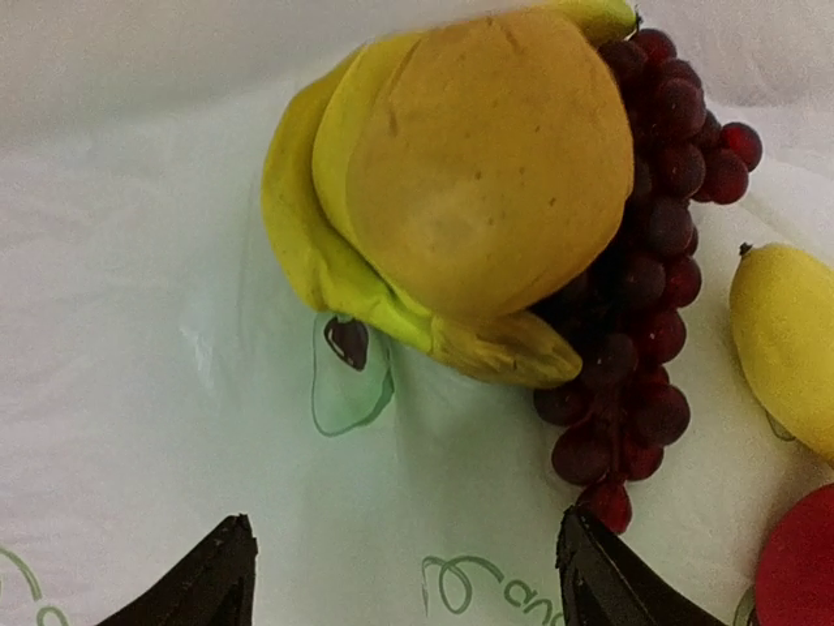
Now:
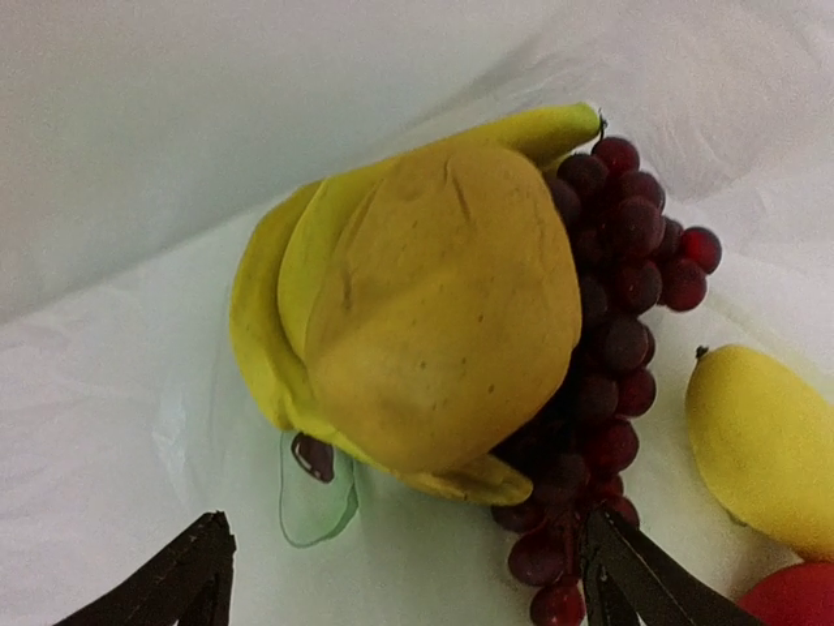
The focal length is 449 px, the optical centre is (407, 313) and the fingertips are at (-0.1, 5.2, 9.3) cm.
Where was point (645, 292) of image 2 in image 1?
[689, 174]
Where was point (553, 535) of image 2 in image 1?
[598, 429]
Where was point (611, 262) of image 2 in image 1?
[654, 145]
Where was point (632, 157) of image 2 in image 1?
[670, 47]
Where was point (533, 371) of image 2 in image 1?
[593, 193]
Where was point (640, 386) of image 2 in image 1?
[686, 274]
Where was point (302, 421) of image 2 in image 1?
[338, 295]
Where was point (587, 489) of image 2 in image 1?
[634, 378]
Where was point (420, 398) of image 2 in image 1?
[475, 211]
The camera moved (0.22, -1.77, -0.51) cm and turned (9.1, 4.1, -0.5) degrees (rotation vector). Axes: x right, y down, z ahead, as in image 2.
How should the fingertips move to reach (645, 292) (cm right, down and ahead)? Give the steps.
Match in image 1: (689, 174)
Lens distortion: too large to triangulate
Depth by eye ≈ 13.7 cm
Right of the camera ≈ 8.0 cm
Down from the camera ≈ -0.7 cm
From the fingertips = (right, down, depth) − fingertips = (8.0, -0.7, 13.7) − (-0.1, 5.2, 9.3) = (8.1, -5.9, 4.4) cm
Would closing now pinch that exact spot? no
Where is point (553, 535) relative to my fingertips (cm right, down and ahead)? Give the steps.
Match in image 1: (598, 429)
Lens distortion: too large to triangulate
Depth by eye ≈ 13.4 cm
Right of the camera ≈ 4.9 cm
Down from the camera ≈ 7.5 cm
From the fingertips = (right, down, depth) − fingertips = (4.9, 7.5, 13.4) − (-0.1, 5.2, 9.3) = (5.0, 2.3, 4.1) cm
Would closing now pinch that exact spot? no
